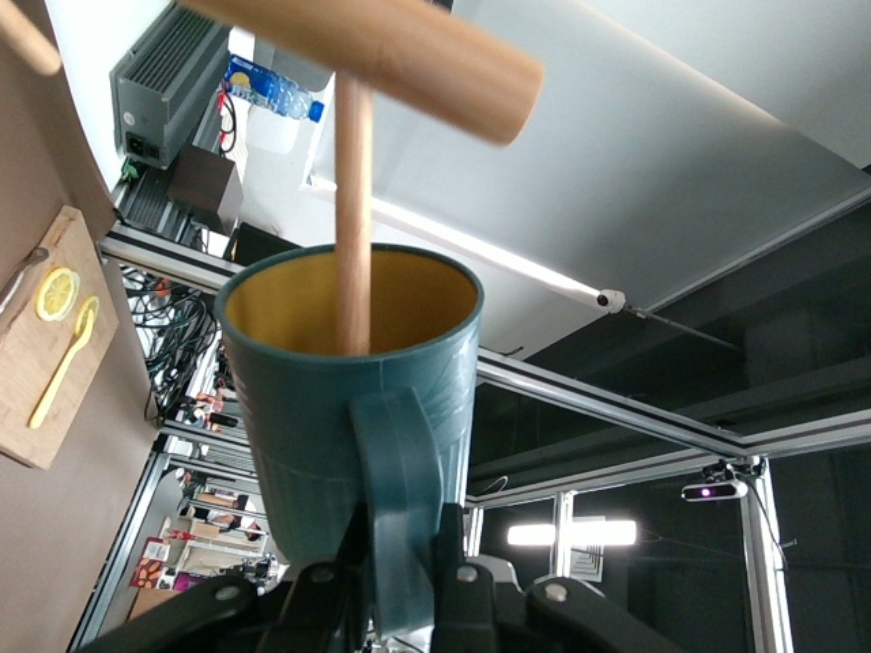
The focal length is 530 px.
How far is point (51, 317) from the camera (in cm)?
56.1
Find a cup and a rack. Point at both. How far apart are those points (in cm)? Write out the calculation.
Cup: at (350, 408), depth ~ 13.0 cm
Rack: at (357, 204), depth ~ 14.3 cm
Gap in the image plane ~ 5.3 cm
Depth gap = 14.3 - 13.0 = 1.3 cm
Total distance = sqrt(gap in the image plane**2 + depth gap**2) = sqrt(5.3**2 + 1.3**2) = 5.5 cm
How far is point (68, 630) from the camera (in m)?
1.296
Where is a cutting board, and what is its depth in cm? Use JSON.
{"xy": [46, 339], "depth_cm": 58.7}
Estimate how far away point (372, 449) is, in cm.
12.1
